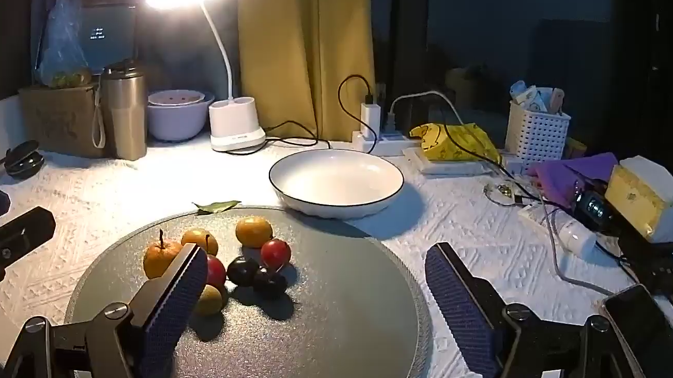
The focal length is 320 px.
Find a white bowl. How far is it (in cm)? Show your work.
Position in the image: (321, 183)
Edge pixels: (270, 180), (401, 187)
Apparent span = √((401 - 270)² + (187 - 180)²) = 131 px
Real span ≈ 17.1 cm
Depth = focal length × real span / apparent span = 320 × 17.1 / 131 = 41.8 cm
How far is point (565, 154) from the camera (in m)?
0.44
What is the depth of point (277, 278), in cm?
24.3
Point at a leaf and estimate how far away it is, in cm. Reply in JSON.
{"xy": [221, 206], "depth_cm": 37.7}
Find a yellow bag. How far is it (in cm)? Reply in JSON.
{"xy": [471, 136], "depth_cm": 47.6}
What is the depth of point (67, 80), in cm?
44.2
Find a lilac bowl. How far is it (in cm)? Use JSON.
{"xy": [172, 122], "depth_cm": 54.6}
